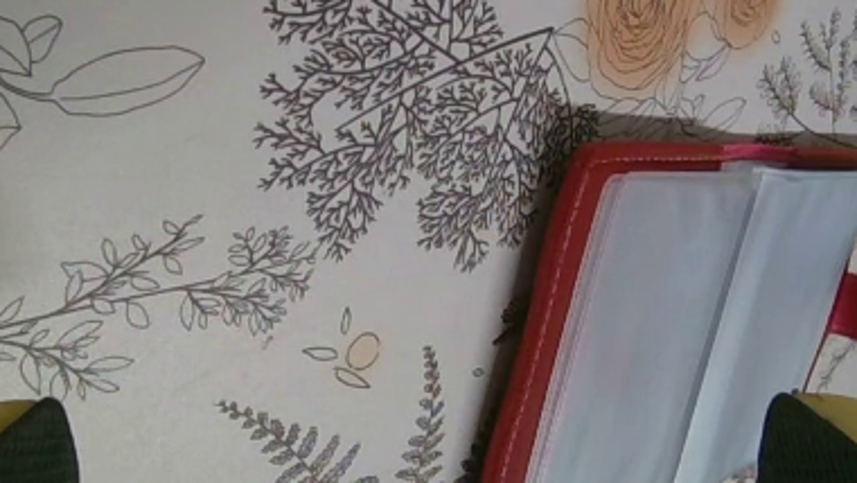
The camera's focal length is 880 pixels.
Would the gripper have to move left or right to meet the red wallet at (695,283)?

Right.

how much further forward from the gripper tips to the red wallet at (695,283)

~10.0cm.

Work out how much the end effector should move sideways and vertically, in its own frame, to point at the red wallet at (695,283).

Right 6.8cm, down 5.4cm.

